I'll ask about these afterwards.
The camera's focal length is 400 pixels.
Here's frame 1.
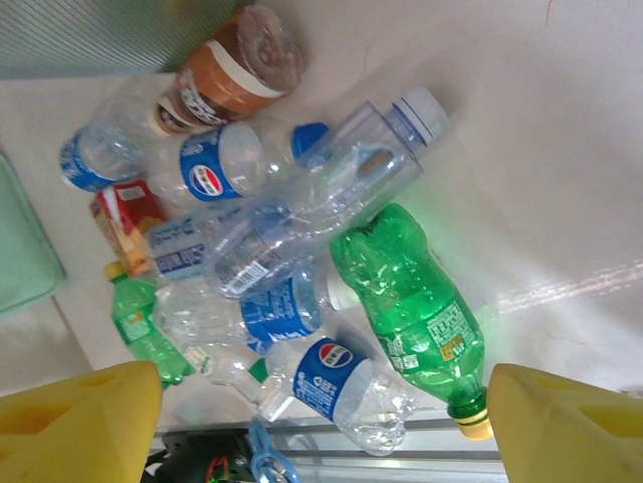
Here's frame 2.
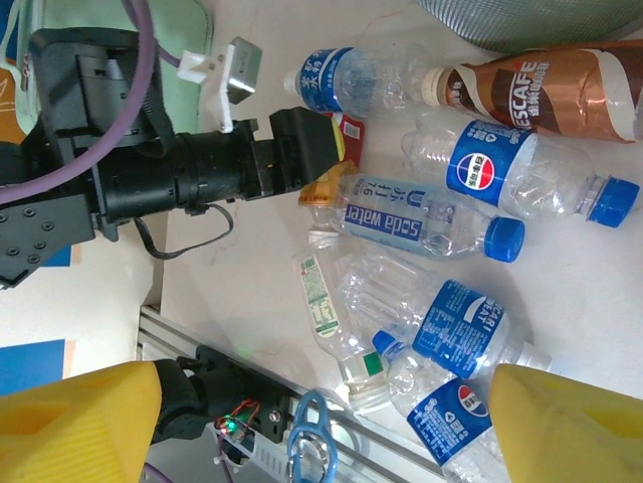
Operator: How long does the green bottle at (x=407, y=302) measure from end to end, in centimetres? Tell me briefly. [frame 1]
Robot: 15.7 centimeters or so.
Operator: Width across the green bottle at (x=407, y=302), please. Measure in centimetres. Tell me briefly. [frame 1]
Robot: About 5.8 centimeters.
